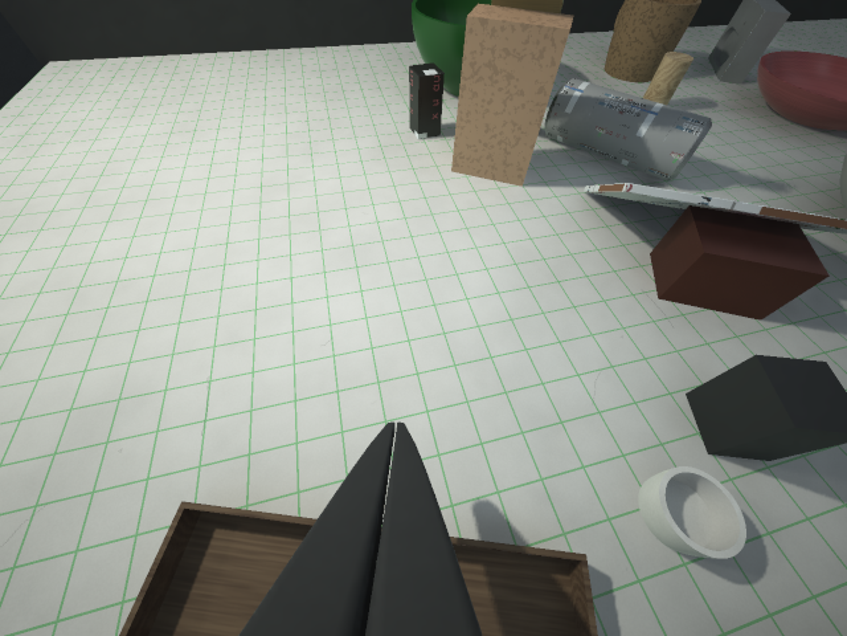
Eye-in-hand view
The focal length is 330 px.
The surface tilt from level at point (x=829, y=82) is 42°.
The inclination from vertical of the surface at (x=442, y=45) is 11°.
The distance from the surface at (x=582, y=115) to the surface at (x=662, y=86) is 0.162 m.
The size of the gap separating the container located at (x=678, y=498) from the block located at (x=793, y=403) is 0.023 m.
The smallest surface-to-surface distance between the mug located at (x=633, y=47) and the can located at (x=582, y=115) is 0.176 m.
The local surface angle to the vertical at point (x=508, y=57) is 0°.
